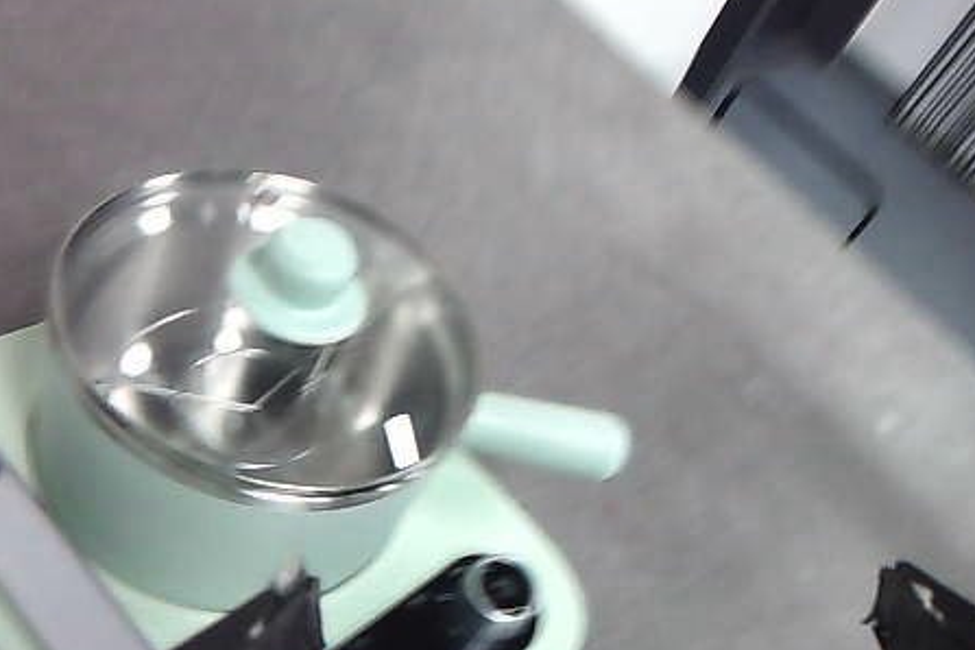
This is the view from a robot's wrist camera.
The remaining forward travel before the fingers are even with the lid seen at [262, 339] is 0.235 meters.
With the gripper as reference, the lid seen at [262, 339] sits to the left.
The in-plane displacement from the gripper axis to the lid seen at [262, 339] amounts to 0.124 meters left and 0.048 meters down.
